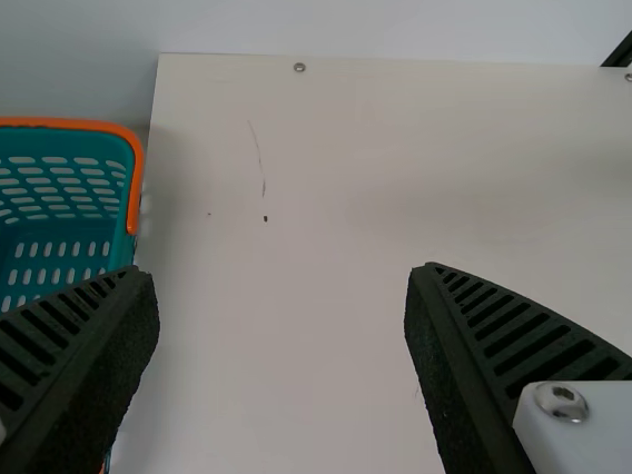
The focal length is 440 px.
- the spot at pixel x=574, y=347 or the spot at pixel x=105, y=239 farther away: the spot at pixel x=105, y=239
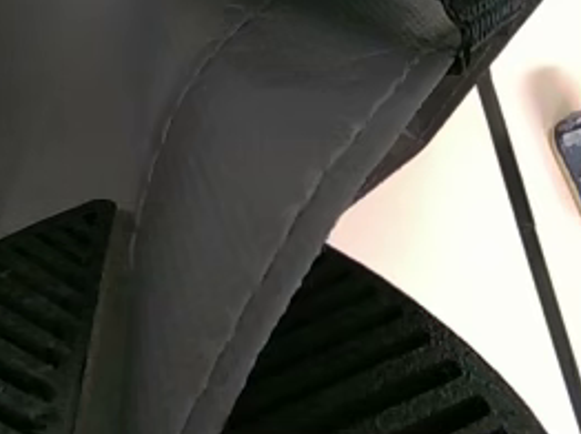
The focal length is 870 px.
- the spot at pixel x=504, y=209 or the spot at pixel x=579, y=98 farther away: the spot at pixel x=579, y=98
